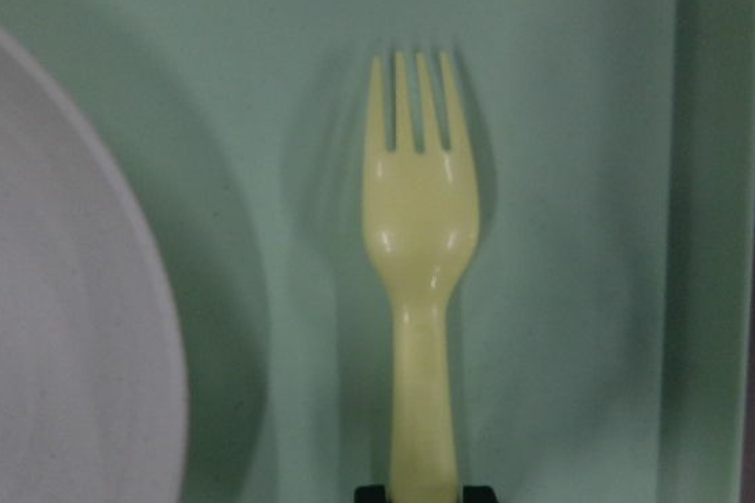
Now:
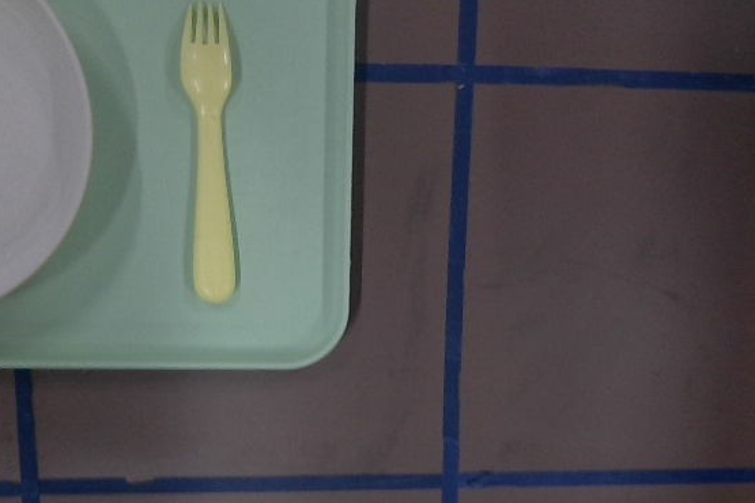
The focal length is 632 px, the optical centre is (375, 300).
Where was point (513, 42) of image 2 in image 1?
out of view
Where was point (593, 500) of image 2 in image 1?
out of view
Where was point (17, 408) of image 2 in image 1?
out of view
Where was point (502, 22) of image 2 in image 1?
out of view
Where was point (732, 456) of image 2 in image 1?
out of view
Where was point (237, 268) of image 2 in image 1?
out of view
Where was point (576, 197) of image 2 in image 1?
out of view
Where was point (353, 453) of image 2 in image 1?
out of view
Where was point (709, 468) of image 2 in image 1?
out of view
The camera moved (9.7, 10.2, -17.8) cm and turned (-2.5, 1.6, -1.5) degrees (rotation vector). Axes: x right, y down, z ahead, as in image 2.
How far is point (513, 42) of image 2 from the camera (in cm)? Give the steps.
Same point in image 1: out of view, so can't triangulate
Estimated depth ~ 34.6 cm
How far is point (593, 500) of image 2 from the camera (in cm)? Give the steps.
Same point in image 1: out of view, so can't triangulate
Estimated depth ~ 38.8 cm
